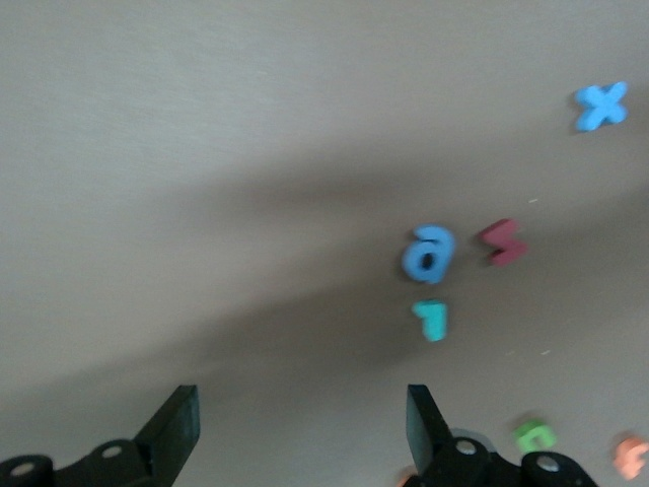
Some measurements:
The spot at pixel x=110, y=472 lies at roughly 98 millimeters from the camera.
The blue rounded letter seen at x=430, y=254 lies at roughly 235 millimeters from the camera.
In camera coordinates, the spot at pixel x=405, y=327 has a depth of 251 millimeters.
The range from the camera to the spot at pixel x=423, y=218 is 234 millimeters.
The estimated depth of the spot at pixel x=567, y=244 from the camera is 251 millimeters.
Measured in 3D, the distance from the red letter seen at x=504, y=240 to the blue rounded letter seen at x=430, y=254 is 46 millimeters.
The vector from the spot at pixel x=623, y=161 to the spot at pixel x=423, y=218 has a length of 132 millimeters.
